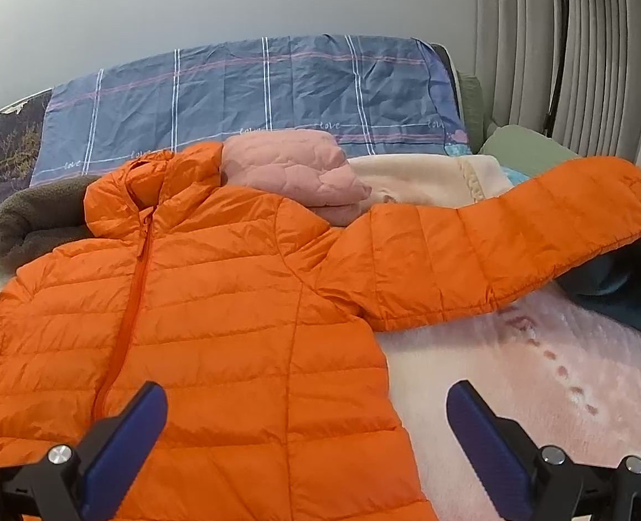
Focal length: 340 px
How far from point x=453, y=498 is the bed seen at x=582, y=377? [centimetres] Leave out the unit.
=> 17.9
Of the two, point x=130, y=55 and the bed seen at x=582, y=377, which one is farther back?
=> point x=130, y=55
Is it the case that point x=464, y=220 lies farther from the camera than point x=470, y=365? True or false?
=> true
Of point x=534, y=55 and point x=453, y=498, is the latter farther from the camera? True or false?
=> false
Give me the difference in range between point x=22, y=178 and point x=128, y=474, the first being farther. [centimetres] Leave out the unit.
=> 81.5
